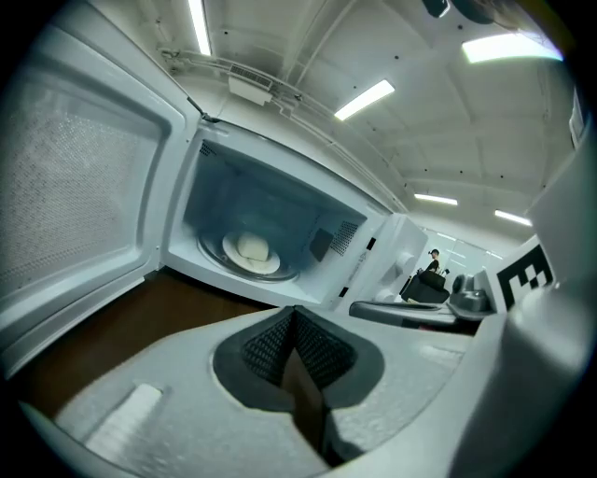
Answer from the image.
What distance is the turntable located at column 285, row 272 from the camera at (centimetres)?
approx. 30.9 cm
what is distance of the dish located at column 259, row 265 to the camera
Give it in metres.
approx. 0.264 m
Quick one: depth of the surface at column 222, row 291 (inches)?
approx. 8.8 in
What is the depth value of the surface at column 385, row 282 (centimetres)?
approx. 22.6 cm
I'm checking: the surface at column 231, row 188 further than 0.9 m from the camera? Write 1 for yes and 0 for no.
0
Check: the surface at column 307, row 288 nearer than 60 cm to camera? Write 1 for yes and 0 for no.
1
